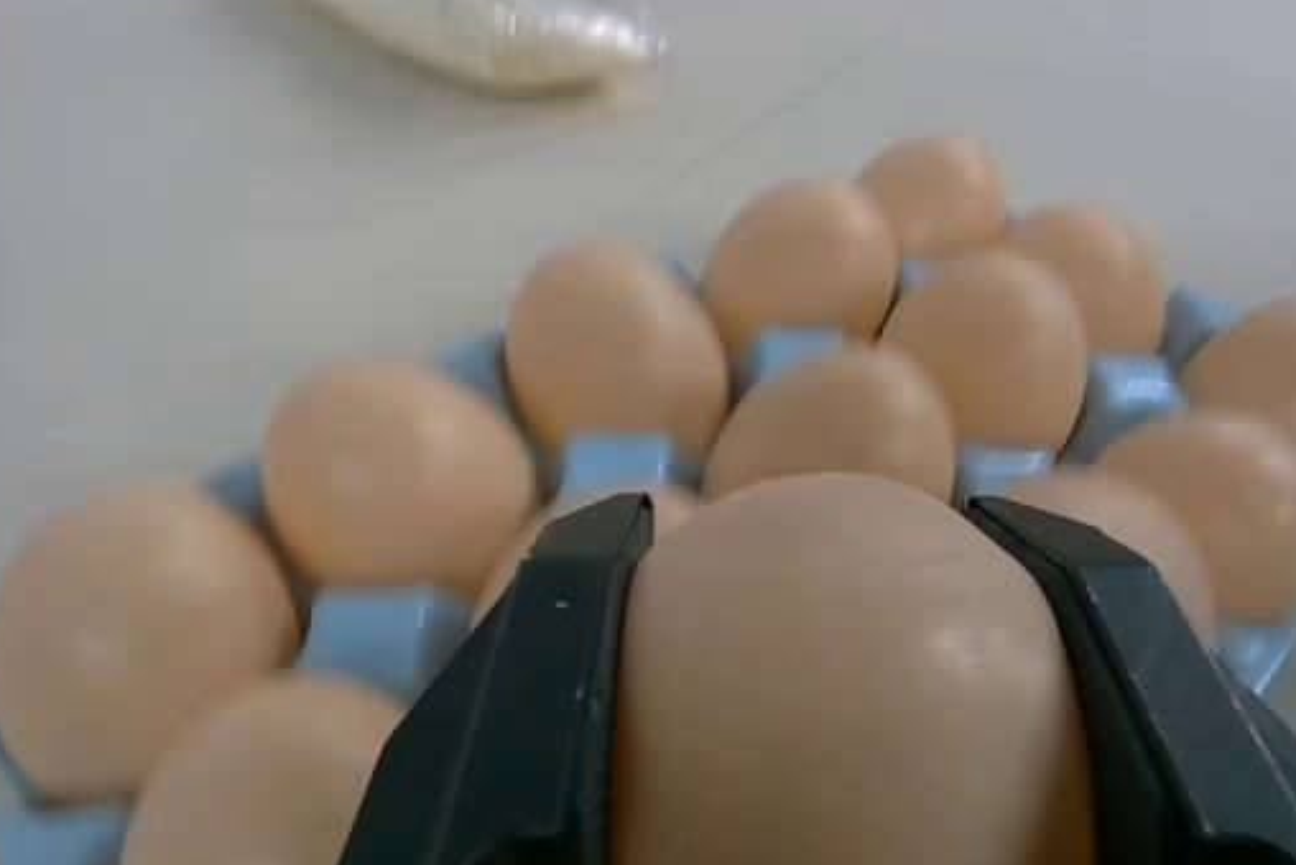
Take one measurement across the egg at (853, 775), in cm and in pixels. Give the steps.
Physical size: about 3.2 cm
Endpoints: (616, 775), (1088, 775)
Size in the image = 1088 - 616 = 472 px
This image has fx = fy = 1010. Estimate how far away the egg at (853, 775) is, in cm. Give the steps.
Depth = focal length * physical size / size in the image = 1010 * 3.2 / 472 = 6.8 cm
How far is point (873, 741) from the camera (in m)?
0.066
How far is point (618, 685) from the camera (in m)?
0.073
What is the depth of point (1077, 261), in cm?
21.5
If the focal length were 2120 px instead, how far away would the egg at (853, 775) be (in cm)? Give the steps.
Depth = focal length * physical size / size in the image = 2120 * 3.2 / 472 = 14.4 cm
